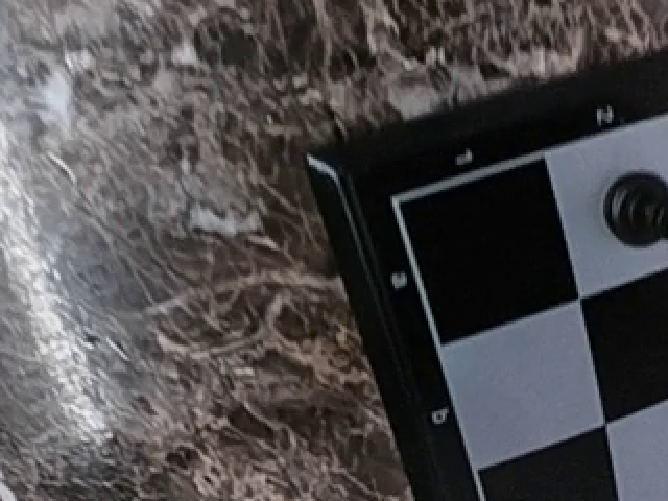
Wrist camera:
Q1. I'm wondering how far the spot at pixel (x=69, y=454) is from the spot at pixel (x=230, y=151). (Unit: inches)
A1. They're about 3.4 in apart.

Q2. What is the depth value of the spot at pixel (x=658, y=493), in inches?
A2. About 6.2 in from the camera.

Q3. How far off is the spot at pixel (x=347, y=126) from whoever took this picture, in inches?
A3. I'd estimate 6.1 in.

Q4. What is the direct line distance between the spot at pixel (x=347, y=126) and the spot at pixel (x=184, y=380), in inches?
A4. 2.7 in

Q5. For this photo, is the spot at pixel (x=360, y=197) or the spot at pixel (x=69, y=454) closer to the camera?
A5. Closer: the spot at pixel (x=360, y=197)

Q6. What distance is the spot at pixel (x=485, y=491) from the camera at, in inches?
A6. Estimated at 6.1 in.

